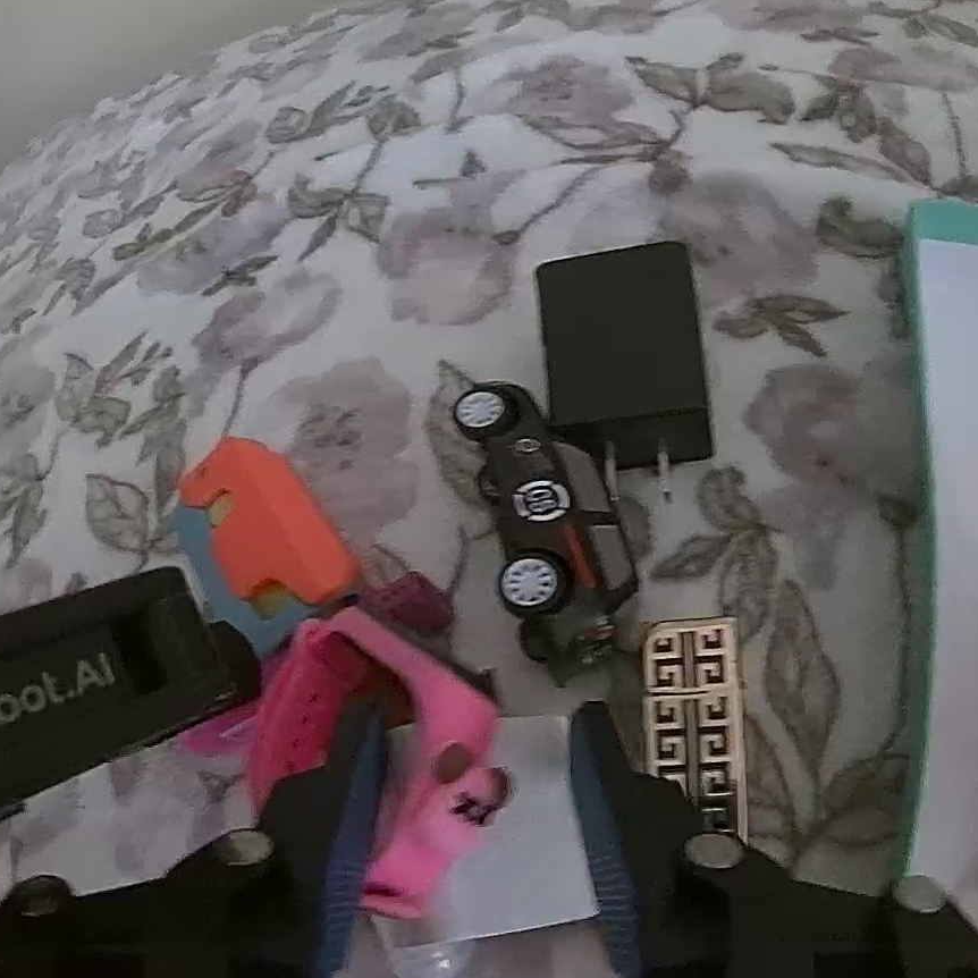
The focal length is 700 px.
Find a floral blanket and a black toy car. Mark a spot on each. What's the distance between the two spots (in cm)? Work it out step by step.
Floral blanket: at (289, 244), depth ~ 27.3 cm
Black toy car: at (567, 576), depth ~ 13.6 cm
Gap in the image plane ~ 16.3 cm
Depth gap = 27.3 - 13.6 = 13.7 cm
Distance = sqrt(gap in the image plane**2 + depth gap**2) = sqrt(16.3**2 + 13.7**2) = 21.3 cm
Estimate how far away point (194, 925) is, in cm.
6.3
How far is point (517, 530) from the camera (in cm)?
14.4
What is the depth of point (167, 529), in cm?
22.6
